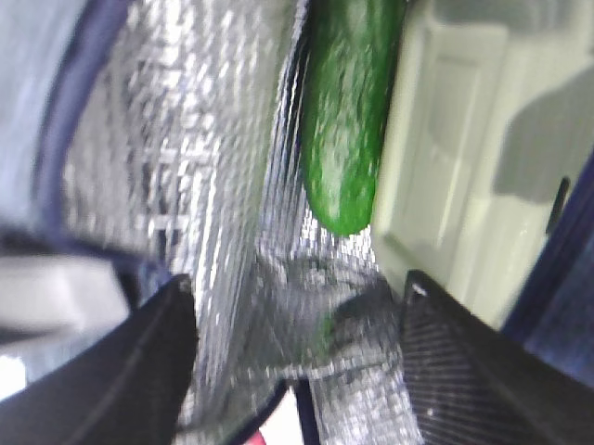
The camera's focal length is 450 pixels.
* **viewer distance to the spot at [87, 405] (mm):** 65
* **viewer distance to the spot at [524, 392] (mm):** 68
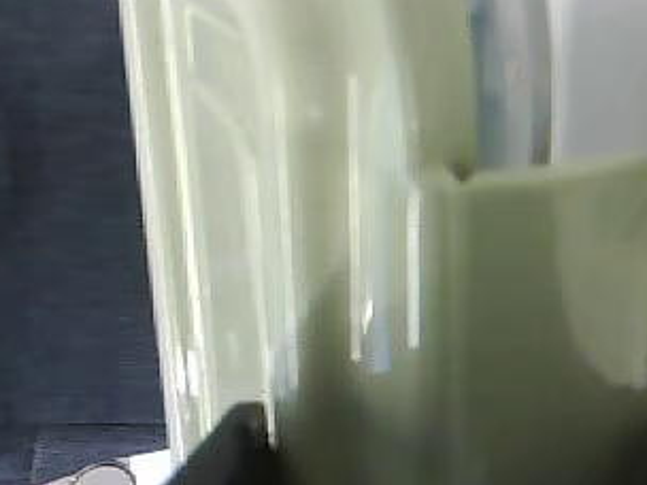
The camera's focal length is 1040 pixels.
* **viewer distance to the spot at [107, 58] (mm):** 430
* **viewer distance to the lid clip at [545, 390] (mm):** 92
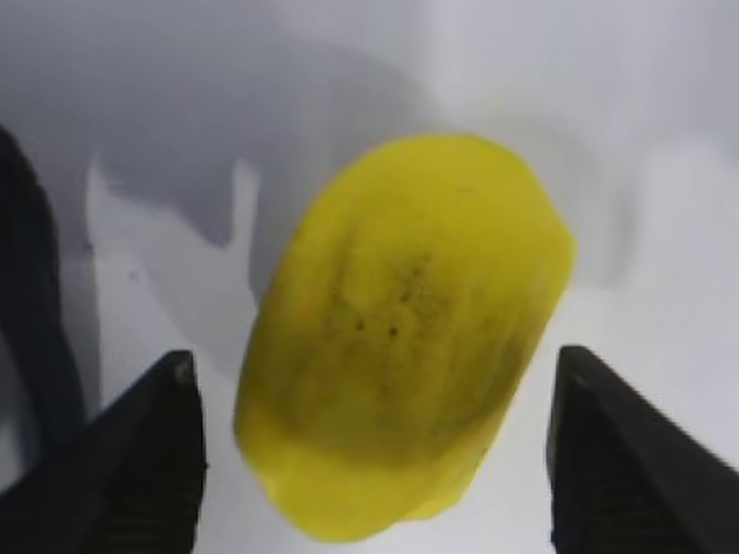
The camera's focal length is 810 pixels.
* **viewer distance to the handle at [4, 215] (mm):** 159
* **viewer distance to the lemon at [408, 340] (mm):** 112
